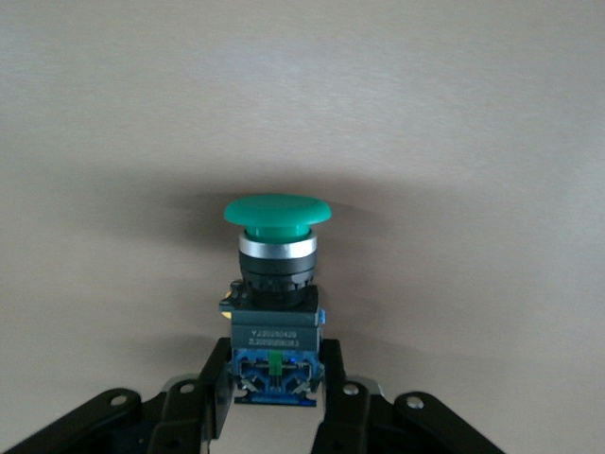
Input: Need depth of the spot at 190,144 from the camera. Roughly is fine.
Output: 15 cm
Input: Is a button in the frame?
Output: yes
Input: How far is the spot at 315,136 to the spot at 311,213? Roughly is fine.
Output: 4 cm
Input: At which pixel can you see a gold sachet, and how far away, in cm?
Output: can't see any gold sachet
